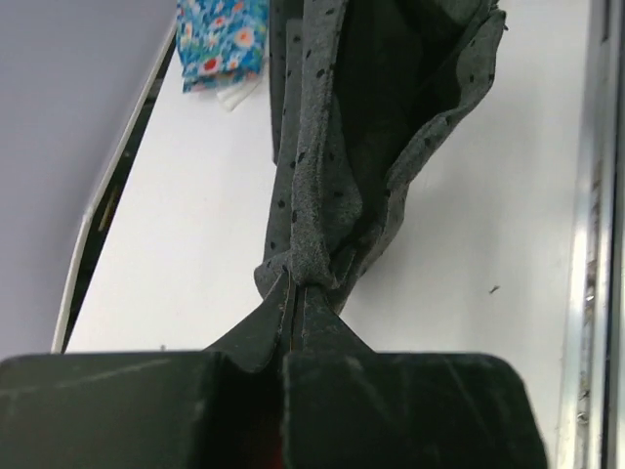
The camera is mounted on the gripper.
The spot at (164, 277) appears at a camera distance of 0.597 m.
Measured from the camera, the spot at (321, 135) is 0.145 m away.
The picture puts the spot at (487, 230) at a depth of 0.434 m.
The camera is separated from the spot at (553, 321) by 0.384 m.
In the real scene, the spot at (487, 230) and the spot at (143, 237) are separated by 0.529 m, point to point.
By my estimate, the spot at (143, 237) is 0.641 m from the camera.
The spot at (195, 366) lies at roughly 0.034 m from the camera.
